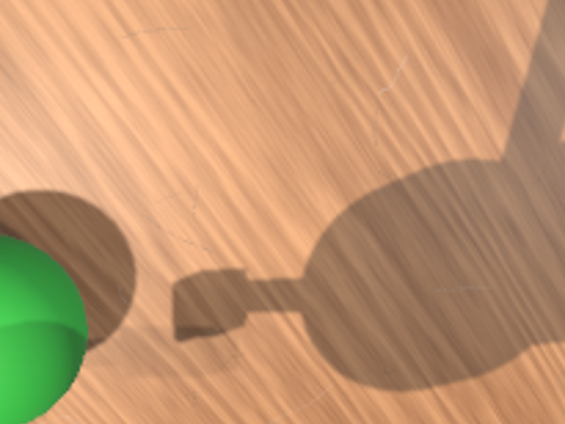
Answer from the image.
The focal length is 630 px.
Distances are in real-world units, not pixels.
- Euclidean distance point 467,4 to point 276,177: 0.08 m
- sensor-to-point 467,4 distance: 0.22 m
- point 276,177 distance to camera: 0.23 m
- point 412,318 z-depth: 0.25 m
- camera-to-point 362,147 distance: 0.23 m
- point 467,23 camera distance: 0.23 m
